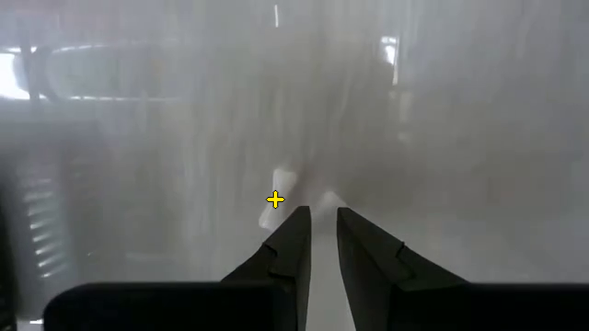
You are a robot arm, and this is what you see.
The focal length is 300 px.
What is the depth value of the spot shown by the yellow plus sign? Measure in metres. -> 0.117 m.
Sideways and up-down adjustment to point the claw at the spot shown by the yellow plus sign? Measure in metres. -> Left: 0.019 m, then up: 0.004 m.
